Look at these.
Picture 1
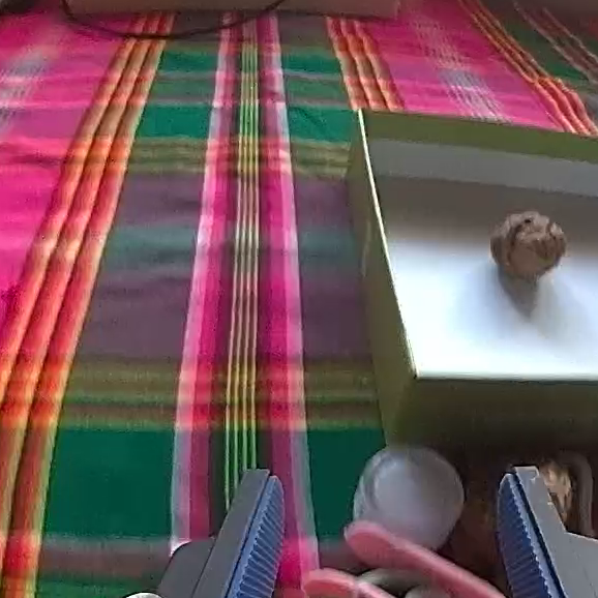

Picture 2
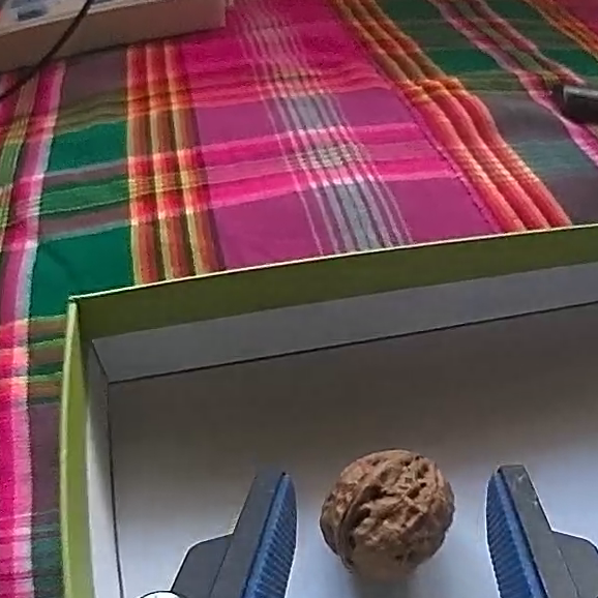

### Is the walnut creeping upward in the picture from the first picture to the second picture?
no

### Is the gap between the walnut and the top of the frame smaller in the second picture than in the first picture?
no

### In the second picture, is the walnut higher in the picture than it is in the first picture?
no

